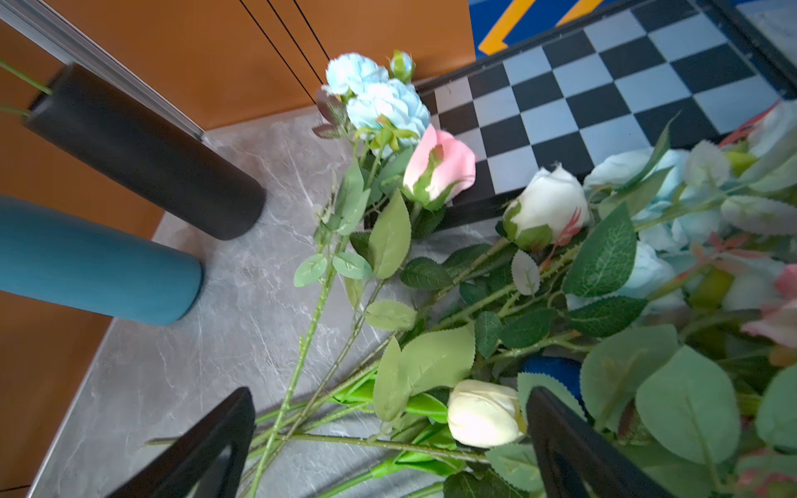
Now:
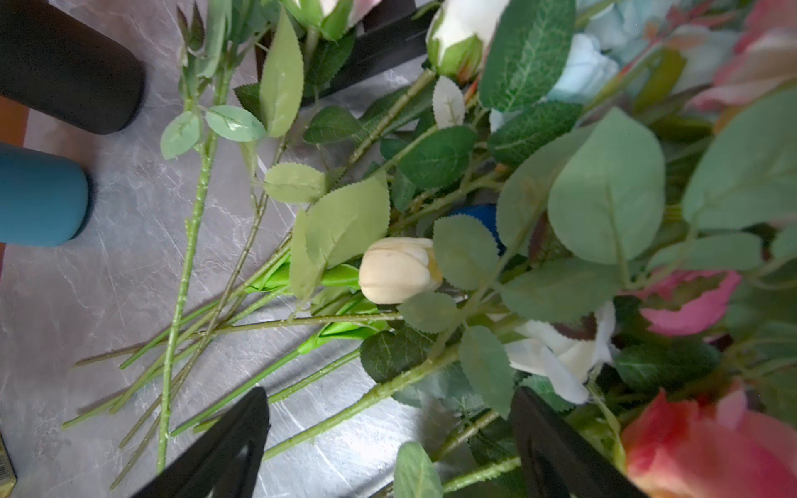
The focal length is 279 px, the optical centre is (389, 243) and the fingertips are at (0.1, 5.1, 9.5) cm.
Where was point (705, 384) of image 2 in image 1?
out of view
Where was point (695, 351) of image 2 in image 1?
out of view
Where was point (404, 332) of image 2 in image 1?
[489, 479]
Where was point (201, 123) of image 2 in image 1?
[328, 263]
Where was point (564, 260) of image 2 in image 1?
[651, 444]
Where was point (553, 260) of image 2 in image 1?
[640, 441]
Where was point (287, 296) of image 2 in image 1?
[363, 412]
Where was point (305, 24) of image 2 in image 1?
[413, 201]
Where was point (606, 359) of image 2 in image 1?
out of view
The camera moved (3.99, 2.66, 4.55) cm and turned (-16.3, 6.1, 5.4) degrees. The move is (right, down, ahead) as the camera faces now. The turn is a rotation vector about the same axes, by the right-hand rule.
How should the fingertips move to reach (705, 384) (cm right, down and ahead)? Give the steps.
In image 1: out of view, so can't triangulate
Estimated depth ≈ 11.6 cm
Right of the camera ≈ 13.1 cm
Down from the camera ≈ 5.5 cm
Offset = (right, down, depth) − fingertips = (13.1, 5.5, 11.6) − (0.1, 5.1, 9.5) = (13.0, 0.4, 2.1) cm
Between the fingers? no
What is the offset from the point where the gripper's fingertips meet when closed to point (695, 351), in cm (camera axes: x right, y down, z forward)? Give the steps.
In image 1: out of view, so can't triangulate
Estimated depth ≈ 11.7 cm
Right of the camera ≈ 12.9 cm
Down from the camera ≈ 4.2 cm
Offset = (right, down, depth) − fingertips = (12.9, 4.2, 11.7) − (0.1, 5.1, 9.5) = (12.8, -0.9, 2.2) cm
Between the fingers? no
